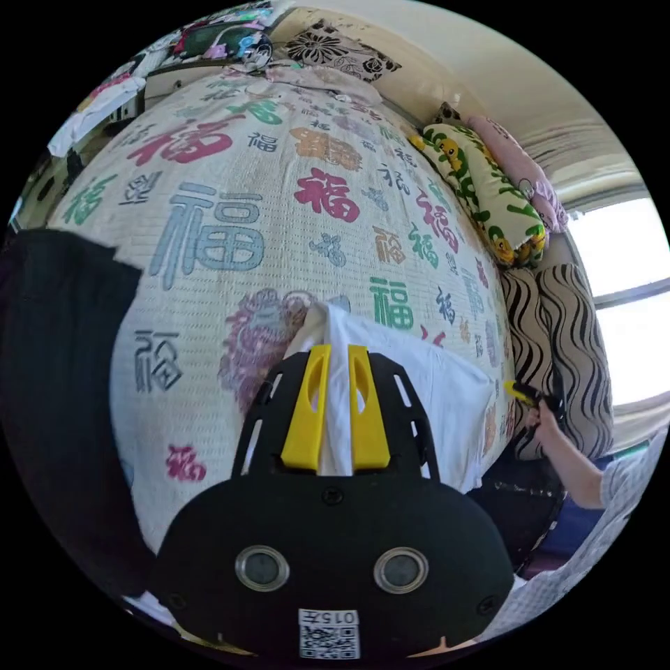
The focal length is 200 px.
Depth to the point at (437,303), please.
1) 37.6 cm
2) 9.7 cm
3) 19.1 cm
1
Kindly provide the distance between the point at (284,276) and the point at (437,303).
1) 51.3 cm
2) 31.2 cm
2
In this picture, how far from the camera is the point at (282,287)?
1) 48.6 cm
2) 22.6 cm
2
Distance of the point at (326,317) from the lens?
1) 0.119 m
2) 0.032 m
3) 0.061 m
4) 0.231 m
4
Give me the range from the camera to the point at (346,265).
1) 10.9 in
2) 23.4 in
1
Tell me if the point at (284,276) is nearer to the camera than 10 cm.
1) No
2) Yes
1
